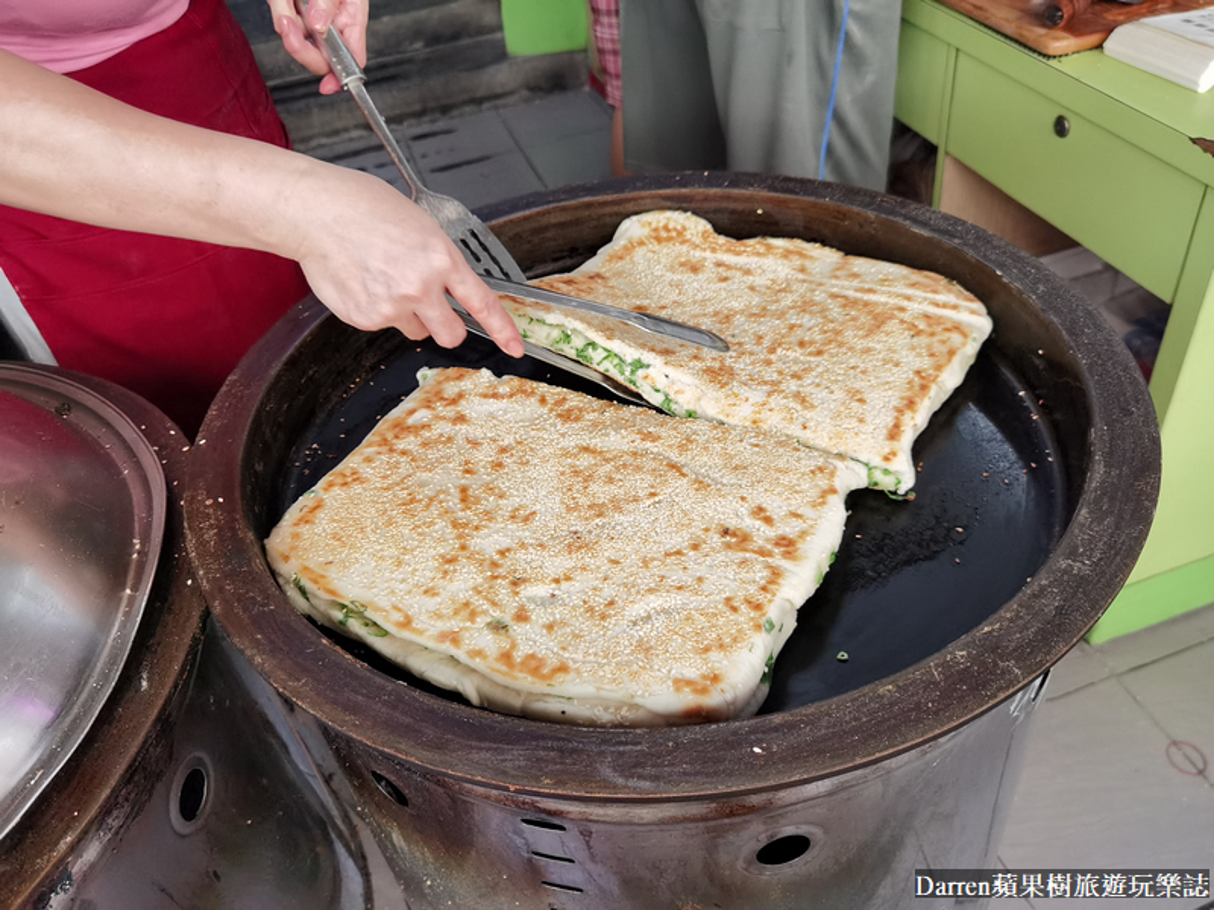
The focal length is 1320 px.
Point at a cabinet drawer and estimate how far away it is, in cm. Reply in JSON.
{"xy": [1075, 173], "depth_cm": 128.4}
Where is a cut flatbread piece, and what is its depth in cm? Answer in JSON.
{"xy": [568, 551], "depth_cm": 93.5}
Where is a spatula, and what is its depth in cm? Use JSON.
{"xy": [484, 240], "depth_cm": 110.3}
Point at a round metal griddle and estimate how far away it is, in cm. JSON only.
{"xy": [885, 592], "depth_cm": 91.8}
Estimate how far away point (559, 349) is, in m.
1.121
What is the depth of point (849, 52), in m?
1.444
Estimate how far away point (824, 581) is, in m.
0.934
